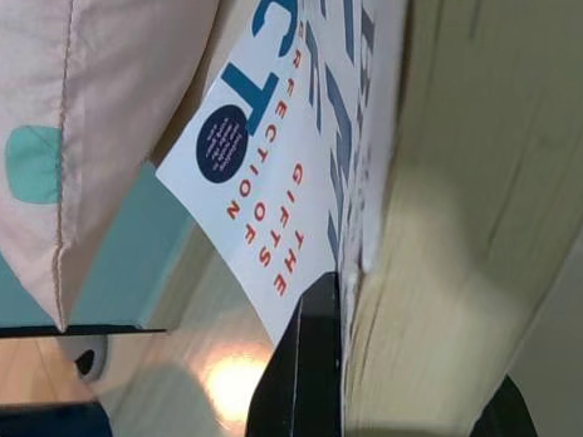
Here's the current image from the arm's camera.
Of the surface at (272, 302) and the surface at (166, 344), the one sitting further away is the surface at (166, 344).
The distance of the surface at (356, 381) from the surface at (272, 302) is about 3.7 in.
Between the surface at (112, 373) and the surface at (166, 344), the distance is 8.4 in.
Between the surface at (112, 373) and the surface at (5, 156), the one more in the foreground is the surface at (5, 156).
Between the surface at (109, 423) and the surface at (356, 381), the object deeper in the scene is the surface at (109, 423).
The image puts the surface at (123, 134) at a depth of 9.5 in.
